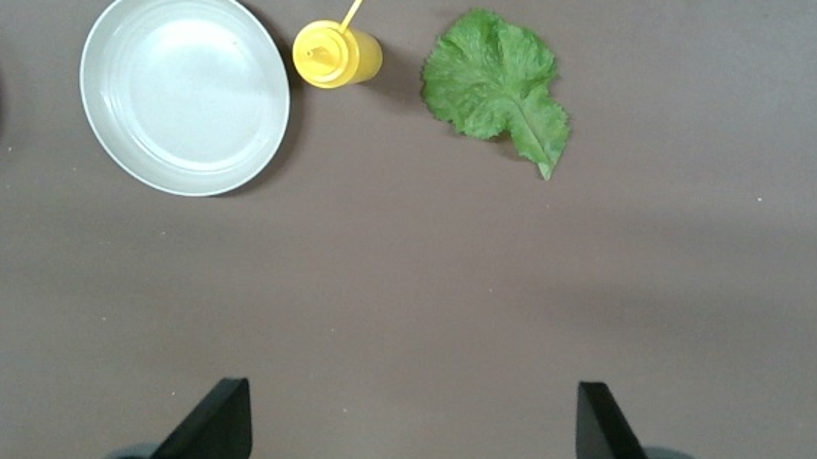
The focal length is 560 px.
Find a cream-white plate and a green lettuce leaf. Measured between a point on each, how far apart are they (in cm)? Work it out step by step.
Cream-white plate: pixel (184, 81), depth ≈ 53.5 cm
Green lettuce leaf: pixel (488, 72), depth ≈ 51.7 cm
Difference across the image ≈ 29.2 cm
Depth difference = 53.5 - 51.7 = 1.8 cm
Total distance = √(difference across the image² + depth difference²) = √(29.2² + 1.8²) = 29.3 cm
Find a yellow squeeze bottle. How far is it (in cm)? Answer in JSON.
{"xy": [334, 55], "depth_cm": 38.4}
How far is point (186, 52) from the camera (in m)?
0.529
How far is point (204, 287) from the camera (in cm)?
58.7
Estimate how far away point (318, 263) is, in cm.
57.8
